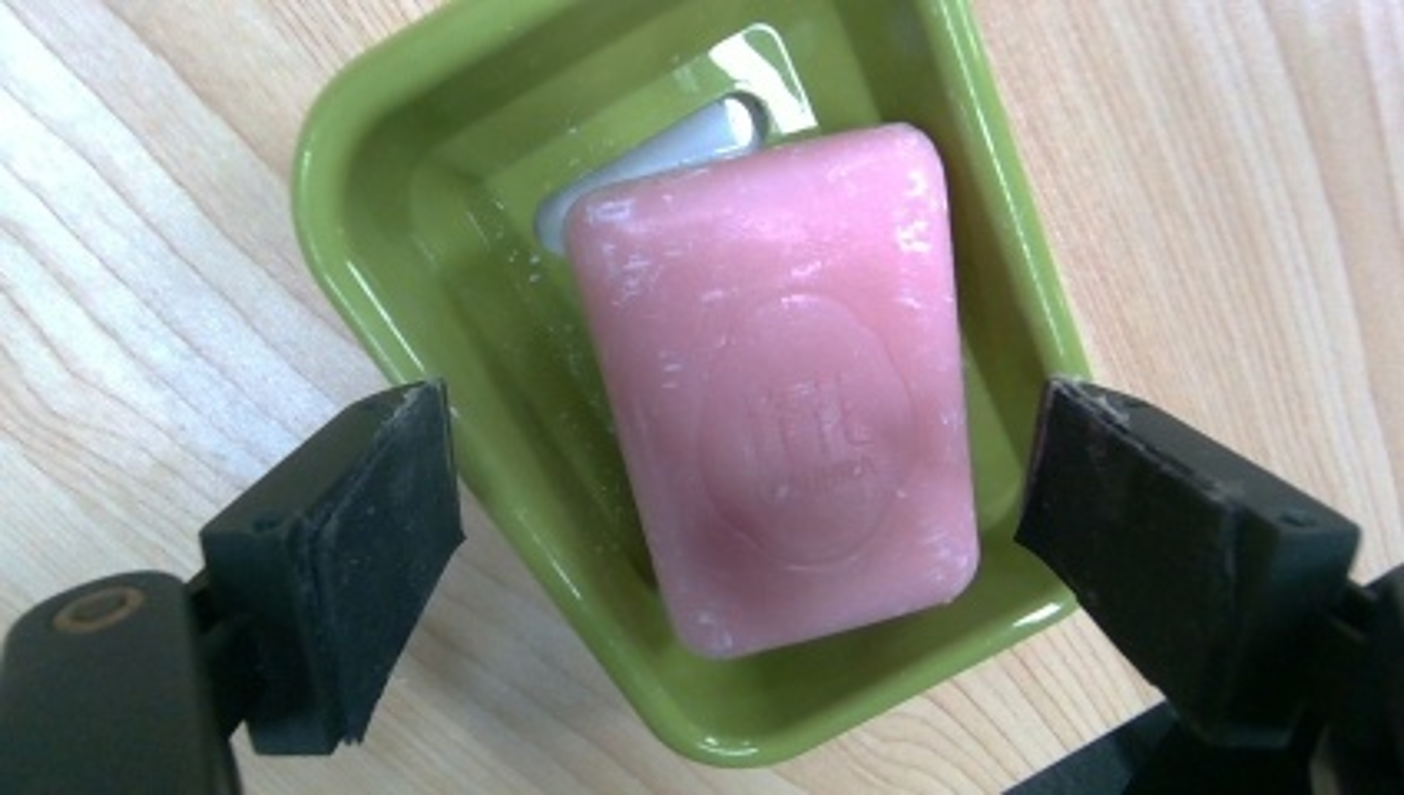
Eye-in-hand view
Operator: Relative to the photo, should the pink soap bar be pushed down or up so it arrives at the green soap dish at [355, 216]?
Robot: up
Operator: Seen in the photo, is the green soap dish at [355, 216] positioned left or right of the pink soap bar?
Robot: left
